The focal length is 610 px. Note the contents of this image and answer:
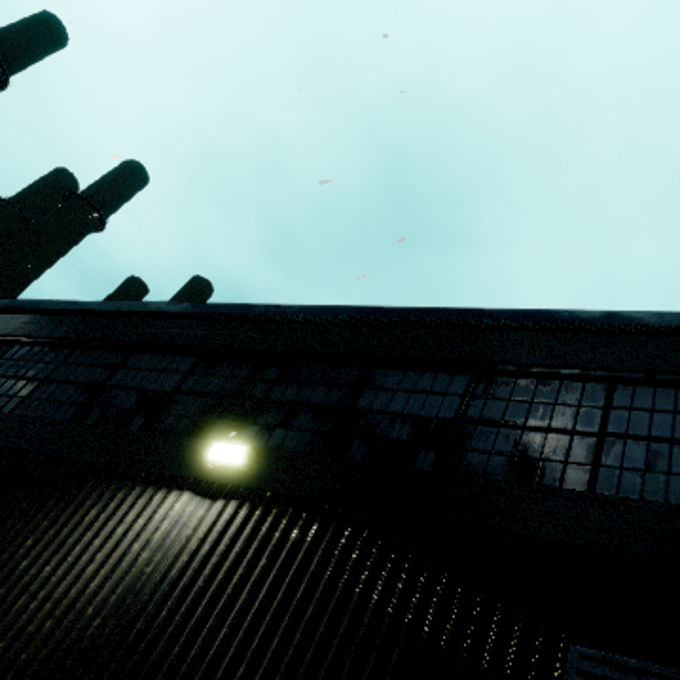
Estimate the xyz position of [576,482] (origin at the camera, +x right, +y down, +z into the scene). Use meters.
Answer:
(2.07, 1.24, 5.00)

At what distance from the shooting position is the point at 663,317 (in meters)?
5.77

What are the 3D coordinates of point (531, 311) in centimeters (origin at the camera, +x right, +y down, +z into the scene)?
(211, -31, 651)

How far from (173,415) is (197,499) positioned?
5.66 ft

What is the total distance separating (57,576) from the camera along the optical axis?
6.03 meters

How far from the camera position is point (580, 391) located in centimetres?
578

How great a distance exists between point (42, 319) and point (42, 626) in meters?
6.12

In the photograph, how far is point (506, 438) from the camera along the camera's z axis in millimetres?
5643

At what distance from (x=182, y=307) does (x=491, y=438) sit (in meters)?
5.20

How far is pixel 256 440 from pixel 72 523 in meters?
2.01

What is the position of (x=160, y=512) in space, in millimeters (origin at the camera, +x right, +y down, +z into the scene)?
(-1785, 1747, 6246)

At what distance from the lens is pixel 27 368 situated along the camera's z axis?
32.1 ft

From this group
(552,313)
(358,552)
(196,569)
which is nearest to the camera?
(358,552)

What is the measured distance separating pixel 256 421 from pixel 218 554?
5.99 feet

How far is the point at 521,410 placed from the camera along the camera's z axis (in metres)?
5.86

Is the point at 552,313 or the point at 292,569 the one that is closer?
the point at 292,569

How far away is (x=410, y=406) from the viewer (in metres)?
6.43

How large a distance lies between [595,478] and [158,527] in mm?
4196

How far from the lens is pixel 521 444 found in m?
5.53

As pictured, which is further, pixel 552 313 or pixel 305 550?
pixel 552 313

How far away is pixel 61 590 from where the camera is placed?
5.88 metres

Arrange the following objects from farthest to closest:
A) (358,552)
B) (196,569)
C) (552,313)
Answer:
(552,313)
(196,569)
(358,552)
